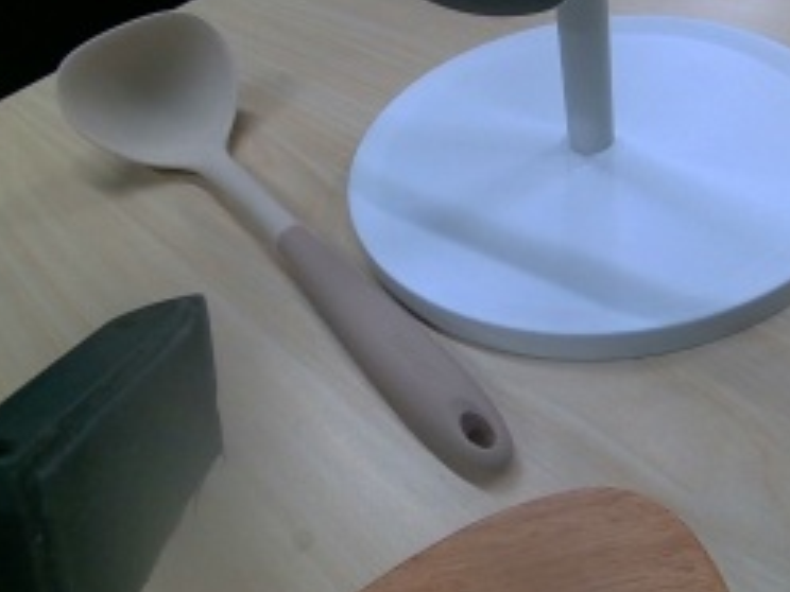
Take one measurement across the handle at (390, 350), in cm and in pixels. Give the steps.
Real size ≈ 2.4 cm
Opposite edges: (366, 373), (420, 323)
Size in pixels = √((420 − 366)² + (373 − 323)²) = 74 px
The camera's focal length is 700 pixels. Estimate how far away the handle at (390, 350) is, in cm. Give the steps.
Depth = focal length × real size ÷ size in pixels = 700 × 2.4 ÷ 74 = 22.7 cm
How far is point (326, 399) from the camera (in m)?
0.234
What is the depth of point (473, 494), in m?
0.201
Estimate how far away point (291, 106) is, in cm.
37.5
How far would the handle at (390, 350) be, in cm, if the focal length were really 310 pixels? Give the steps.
Depth = focal length × real size ÷ size in pixels = 310 × 2.4 ÷ 74 = 10.1 cm
